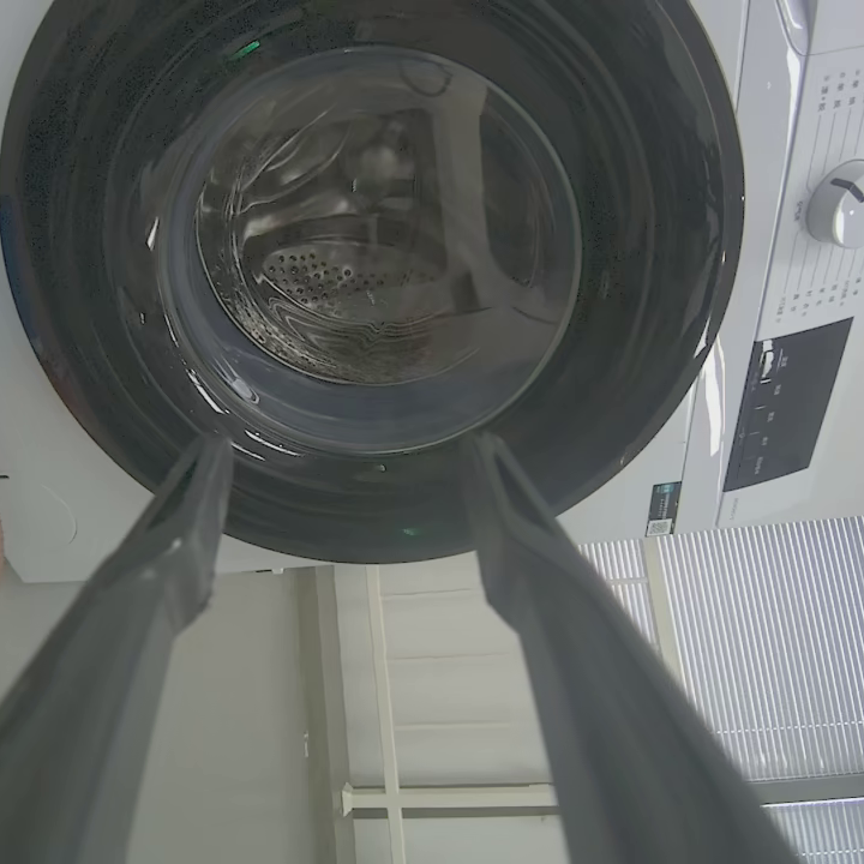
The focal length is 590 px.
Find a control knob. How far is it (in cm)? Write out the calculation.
Pixel: (843, 204)
Endpoints: (838, 245), (863, 161)
Size in the image = √((863 − 838)² + (245 − 161)²) = 88 px
True size ≈ 5.6 cm
Depth = focal length × true size ÷ size in the image = 590 × 5.6 ÷ 88 = 37.5 cm
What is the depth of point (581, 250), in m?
0.404
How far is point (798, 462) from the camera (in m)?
0.532
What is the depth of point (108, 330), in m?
0.442
